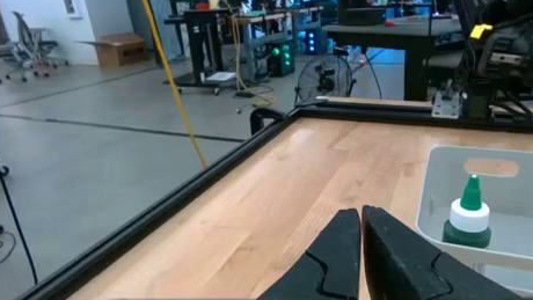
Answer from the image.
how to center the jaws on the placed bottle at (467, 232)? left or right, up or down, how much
9.7 centimeters right; 9.7 centimeters down
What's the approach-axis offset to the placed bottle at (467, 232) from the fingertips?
14.6 centimeters
